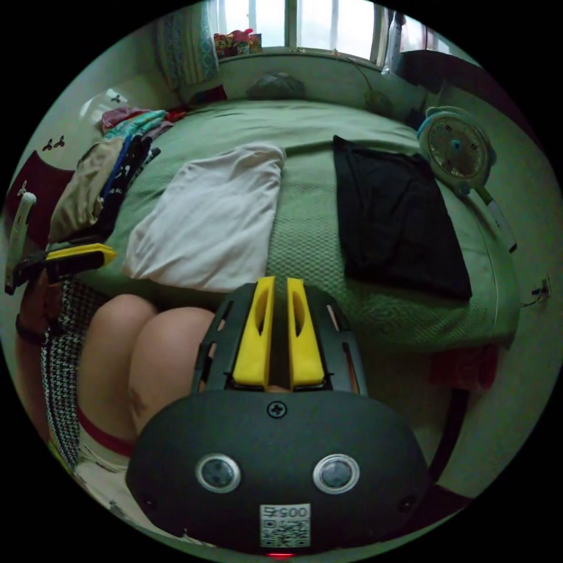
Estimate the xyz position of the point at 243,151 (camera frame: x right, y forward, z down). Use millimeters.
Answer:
(-98, 310, -323)

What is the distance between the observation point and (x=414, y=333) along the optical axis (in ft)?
0.759

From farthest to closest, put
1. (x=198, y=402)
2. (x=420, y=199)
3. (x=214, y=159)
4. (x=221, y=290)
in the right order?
(x=214, y=159) → (x=420, y=199) → (x=221, y=290) → (x=198, y=402)

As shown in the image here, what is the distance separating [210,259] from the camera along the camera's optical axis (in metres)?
0.241

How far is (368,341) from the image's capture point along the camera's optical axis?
0.245 m

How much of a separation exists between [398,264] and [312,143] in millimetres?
387

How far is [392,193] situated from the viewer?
0.915ft

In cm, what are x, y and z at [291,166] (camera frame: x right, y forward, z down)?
(1.6, 32.4, -27.7)

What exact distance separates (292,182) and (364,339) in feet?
1.085

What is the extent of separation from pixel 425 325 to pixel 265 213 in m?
0.352

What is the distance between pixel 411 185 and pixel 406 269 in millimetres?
274

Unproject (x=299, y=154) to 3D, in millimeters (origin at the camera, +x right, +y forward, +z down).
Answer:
(40, 346, -339)

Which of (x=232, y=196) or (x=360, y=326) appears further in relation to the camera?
(x=232, y=196)

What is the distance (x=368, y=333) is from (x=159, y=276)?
0.362 m

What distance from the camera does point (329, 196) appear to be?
0.946 feet

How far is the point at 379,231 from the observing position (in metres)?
0.241

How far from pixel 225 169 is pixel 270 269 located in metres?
0.298

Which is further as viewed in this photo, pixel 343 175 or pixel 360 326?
pixel 343 175

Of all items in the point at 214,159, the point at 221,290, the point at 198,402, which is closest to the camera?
the point at 198,402

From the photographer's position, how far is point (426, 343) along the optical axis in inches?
9.28

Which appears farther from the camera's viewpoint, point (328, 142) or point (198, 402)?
point (328, 142)

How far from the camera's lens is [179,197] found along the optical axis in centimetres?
30.8

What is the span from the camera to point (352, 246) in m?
0.229
